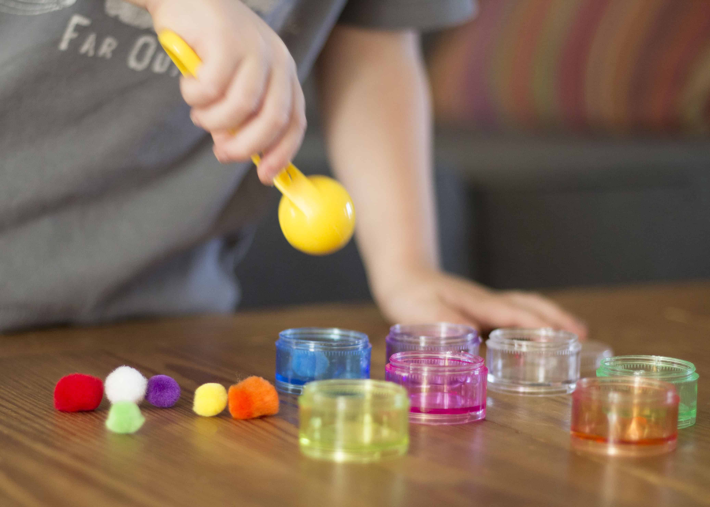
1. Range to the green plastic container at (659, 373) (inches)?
23.7 inches
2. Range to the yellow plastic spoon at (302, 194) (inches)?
24.0 inches
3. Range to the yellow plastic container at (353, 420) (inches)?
20.4 inches
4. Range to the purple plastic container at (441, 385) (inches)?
22.5 inches
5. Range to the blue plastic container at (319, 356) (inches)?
24.2 inches
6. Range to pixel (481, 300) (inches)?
32.4 inches
